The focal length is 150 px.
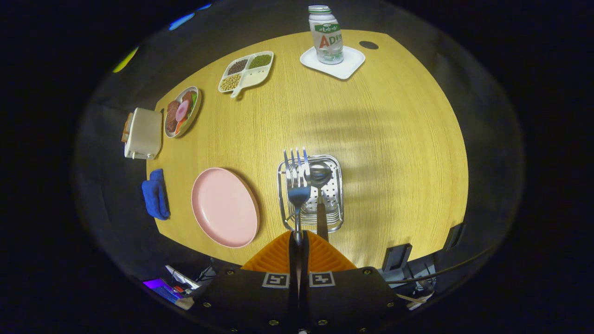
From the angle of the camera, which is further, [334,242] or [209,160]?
[209,160]

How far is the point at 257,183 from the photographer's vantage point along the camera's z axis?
0.299m

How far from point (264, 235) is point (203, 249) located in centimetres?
24.1

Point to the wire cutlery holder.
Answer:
(335, 194)

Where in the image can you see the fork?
(297, 183)

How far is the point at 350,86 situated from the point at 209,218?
0.474 m

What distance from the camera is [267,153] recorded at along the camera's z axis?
29.7 centimetres

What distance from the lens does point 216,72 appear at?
0.349 meters

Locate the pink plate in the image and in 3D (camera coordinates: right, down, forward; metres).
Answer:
[224, 207], at (-0.170, 0.088, 0.308)

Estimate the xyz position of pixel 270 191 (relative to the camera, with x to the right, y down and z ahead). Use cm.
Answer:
(-5.8, 4.1, 29.4)

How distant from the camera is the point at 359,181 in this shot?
0.252 metres

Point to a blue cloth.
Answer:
[156, 194]

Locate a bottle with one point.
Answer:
(325, 35)

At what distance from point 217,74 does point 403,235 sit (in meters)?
0.712

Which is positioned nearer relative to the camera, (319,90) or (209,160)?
(319,90)

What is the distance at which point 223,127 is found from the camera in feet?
1.071

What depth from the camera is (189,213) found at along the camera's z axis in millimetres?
346

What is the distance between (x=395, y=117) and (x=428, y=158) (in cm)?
11.6

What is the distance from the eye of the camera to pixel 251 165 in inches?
11.96

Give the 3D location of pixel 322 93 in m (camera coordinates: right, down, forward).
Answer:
(0.047, -0.192, 0.274)

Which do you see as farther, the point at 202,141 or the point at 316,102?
the point at 202,141

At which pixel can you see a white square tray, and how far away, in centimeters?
(345, 64), 24.9 centimeters

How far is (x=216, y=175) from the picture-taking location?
31.1 cm
